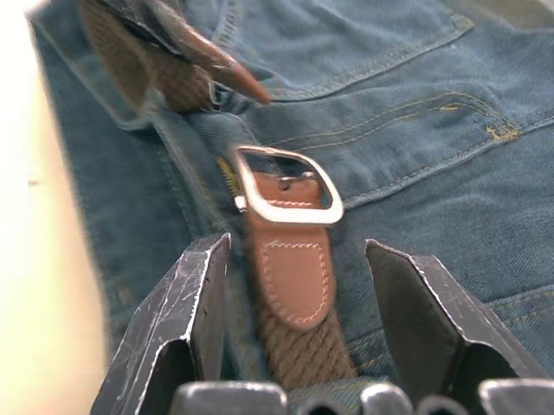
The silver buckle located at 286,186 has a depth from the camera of 13.5 cm.
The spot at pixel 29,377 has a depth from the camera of 10.9 cm.
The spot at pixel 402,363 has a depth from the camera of 7.8 cm.
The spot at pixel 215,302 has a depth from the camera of 7.5 cm.
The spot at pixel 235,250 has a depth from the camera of 12.5 cm.
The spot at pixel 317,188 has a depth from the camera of 14.0 cm.
